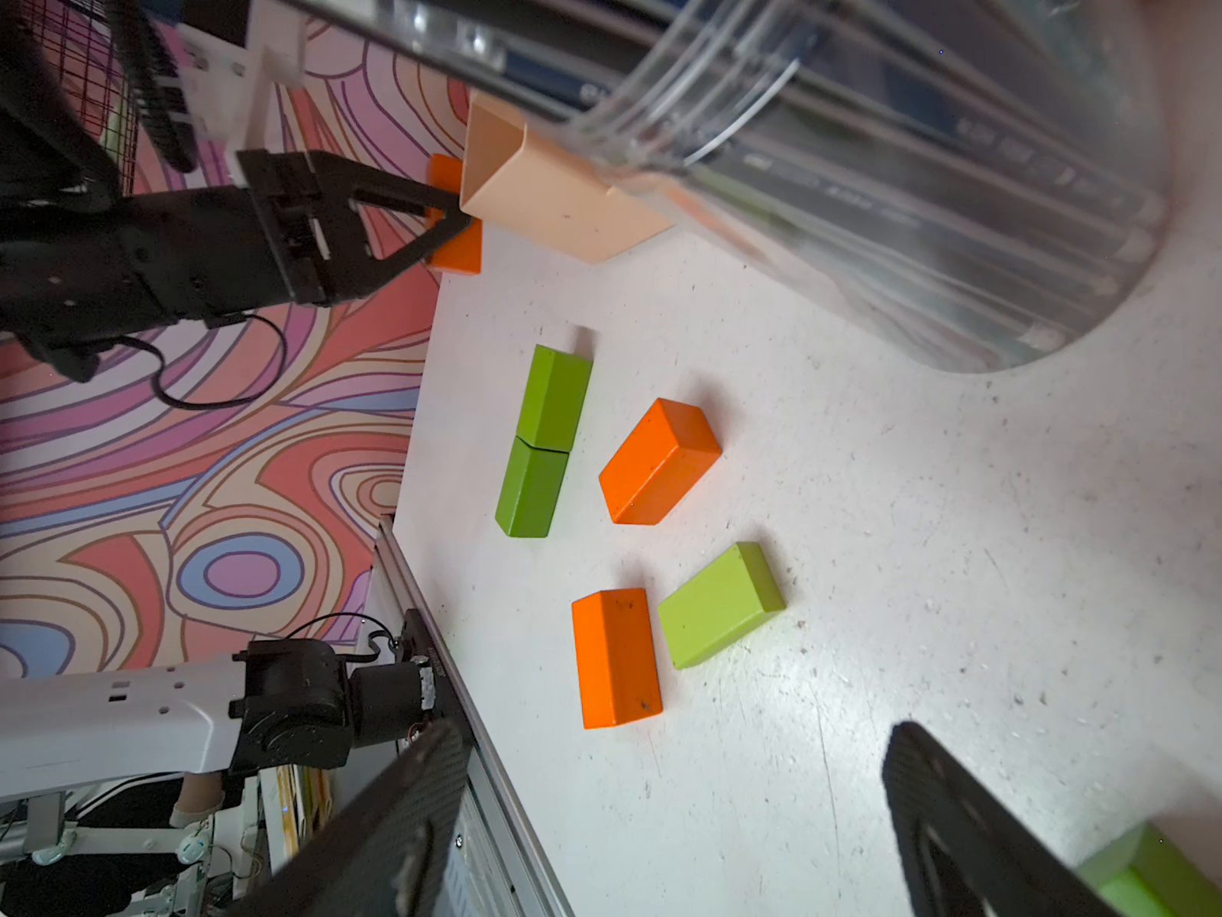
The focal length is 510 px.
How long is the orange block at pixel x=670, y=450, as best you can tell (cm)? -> 6.7 cm.
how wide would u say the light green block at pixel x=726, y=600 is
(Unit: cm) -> 3.2 cm.
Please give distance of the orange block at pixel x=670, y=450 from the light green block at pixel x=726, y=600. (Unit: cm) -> 6.7 cm.
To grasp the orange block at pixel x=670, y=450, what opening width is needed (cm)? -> 3.8 cm.
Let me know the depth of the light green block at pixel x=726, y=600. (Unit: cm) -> 22.0 cm.
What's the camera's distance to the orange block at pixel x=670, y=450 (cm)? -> 23.6 cm.
